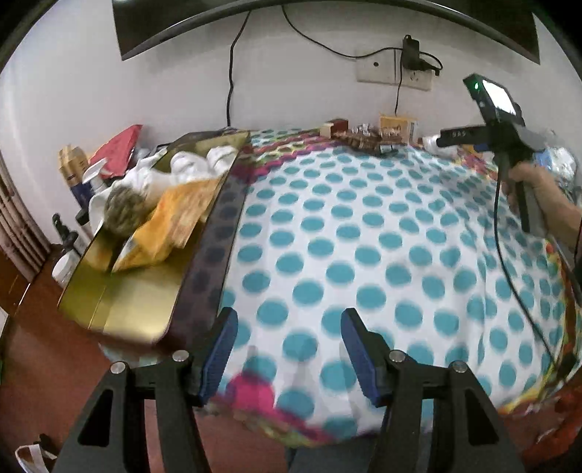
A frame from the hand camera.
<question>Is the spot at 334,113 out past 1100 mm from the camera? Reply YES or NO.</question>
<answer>NO</answer>
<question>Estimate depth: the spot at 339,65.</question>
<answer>36.5 cm</answer>
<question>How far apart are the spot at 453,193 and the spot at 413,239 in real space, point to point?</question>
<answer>13.7 cm</answer>
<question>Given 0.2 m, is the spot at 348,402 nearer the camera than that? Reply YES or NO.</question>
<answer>YES</answer>
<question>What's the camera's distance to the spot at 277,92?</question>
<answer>43.2 cm</answer>
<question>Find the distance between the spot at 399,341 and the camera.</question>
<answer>13.4 cm</answer>
